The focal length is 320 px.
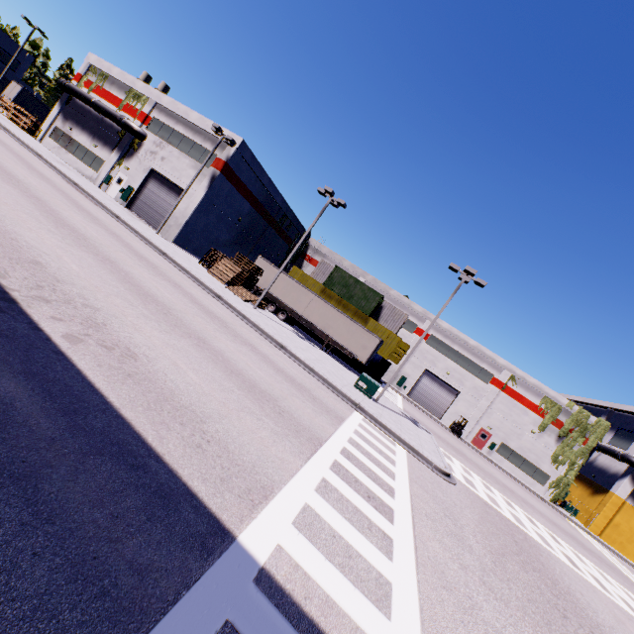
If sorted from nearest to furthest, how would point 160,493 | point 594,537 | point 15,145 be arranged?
1. point 160,493
2. point 15,145
3. point 594,537

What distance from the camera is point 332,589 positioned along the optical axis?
4.35 m

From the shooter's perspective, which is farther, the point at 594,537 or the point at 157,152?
the point at 594,537

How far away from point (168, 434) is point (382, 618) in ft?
13.5

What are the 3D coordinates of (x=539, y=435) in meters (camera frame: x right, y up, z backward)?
(26.51, -14.11, -37.78)

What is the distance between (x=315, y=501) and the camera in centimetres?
604

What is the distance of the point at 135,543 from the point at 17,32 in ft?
389

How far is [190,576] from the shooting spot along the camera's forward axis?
3.30 m

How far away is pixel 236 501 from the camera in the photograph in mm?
4695

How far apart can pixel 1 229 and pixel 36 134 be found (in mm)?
39769

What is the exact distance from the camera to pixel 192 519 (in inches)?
155

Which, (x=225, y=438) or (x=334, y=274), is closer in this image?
(x=225, y=438)

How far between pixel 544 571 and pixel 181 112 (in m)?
39.5

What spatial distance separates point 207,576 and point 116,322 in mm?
6033

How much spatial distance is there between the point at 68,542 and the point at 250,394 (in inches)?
231

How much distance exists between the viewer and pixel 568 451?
3678cm

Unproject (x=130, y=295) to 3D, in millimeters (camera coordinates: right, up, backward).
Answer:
(-5739, 655, -9742)

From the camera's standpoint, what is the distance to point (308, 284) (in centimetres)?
3628

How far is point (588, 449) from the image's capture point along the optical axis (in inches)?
1420

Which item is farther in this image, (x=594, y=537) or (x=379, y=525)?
(x=594, y=537)

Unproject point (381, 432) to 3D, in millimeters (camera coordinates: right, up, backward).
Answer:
(3038, -5404, -14844)

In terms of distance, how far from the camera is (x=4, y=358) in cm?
434

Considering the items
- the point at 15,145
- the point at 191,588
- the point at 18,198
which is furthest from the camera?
the point at 15,145
